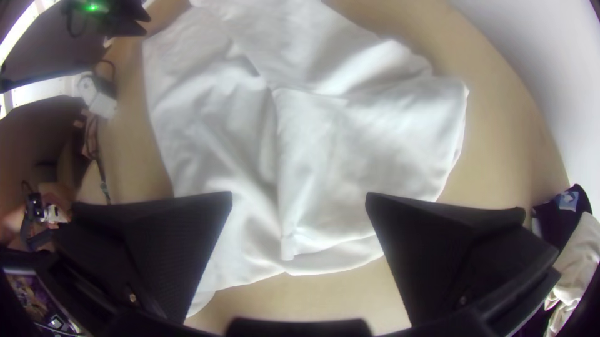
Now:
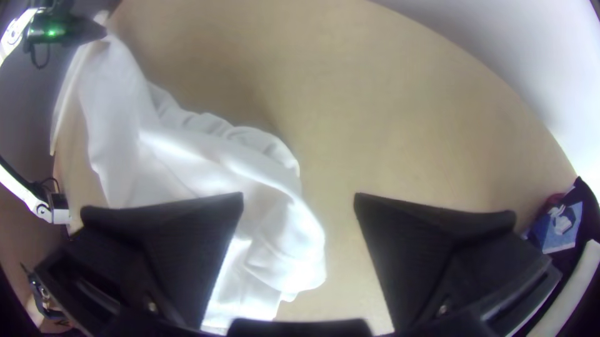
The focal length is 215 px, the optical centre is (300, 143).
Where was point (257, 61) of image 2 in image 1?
[437, 45]
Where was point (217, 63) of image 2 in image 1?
[408, 32]
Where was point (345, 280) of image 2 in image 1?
[472, 194]
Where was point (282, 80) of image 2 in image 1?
[452, 64]
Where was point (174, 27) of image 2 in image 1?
out of view
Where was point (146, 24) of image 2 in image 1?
out of view
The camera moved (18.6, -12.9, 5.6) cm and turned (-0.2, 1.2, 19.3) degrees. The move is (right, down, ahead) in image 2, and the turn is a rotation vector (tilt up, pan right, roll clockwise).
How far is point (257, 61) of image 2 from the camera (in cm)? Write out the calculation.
Match in image 1: (437, 45)
Lens distortion: too large to triangulate
Depth ≈ 20.3 cm
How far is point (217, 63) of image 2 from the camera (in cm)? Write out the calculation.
Match in image 1: (408, 32)
Lens distortion: too large to triangulate
Depth ≈ 21.4 cm
